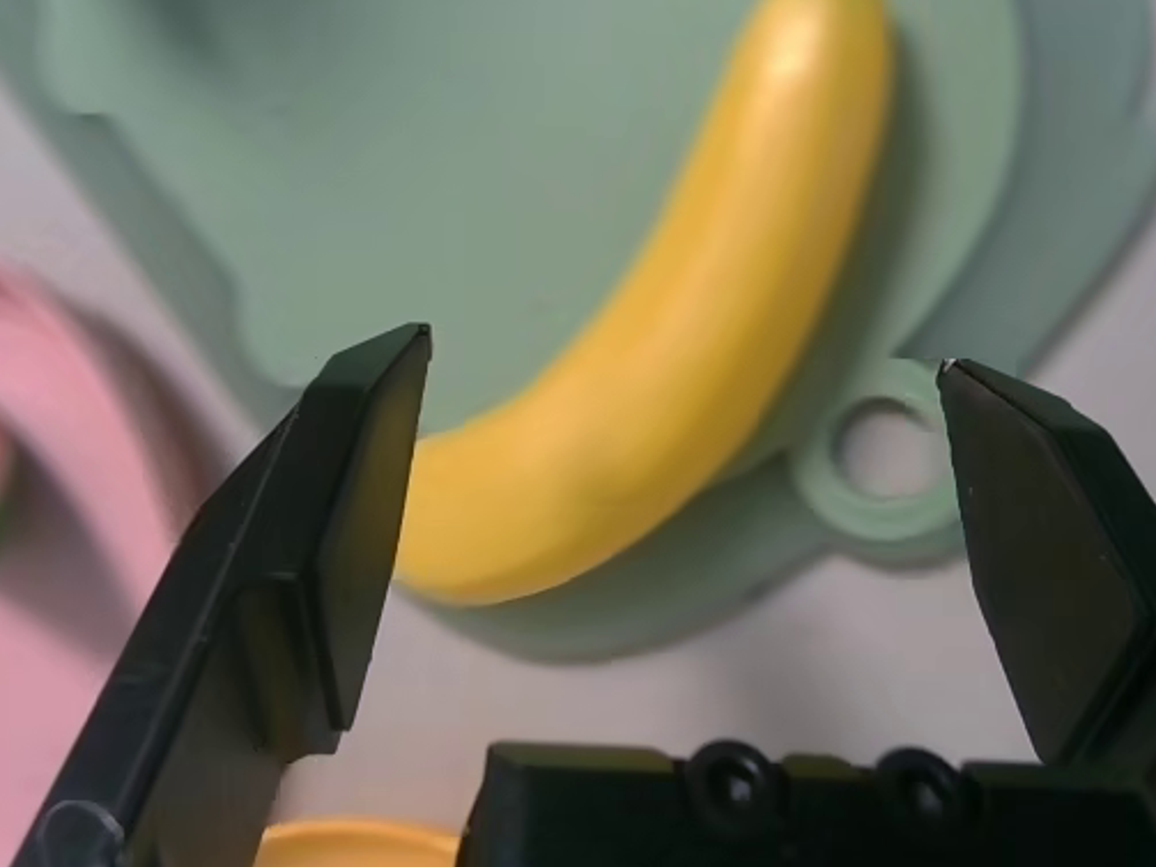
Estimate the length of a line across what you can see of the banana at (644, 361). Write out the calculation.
Real span ≈ 12.5 cm
Opposite edges: (460, 603), (888, 42)
Span in pixels = √((888 − 460)² + (603 − 42)²) = 706 px
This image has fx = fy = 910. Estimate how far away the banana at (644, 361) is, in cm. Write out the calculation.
Depth = focal length × real span ÷ span in pixels = 910 × 12.5 ÷ 706 = 16.1 cm
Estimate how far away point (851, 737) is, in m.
0.174
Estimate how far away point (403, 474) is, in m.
0.112
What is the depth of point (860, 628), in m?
0.173
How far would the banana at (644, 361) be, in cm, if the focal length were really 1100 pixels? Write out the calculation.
Depth = focal length × real span ÷ span in pixels = 1100 × 12.5 ÷ 706 = 19.5 cm
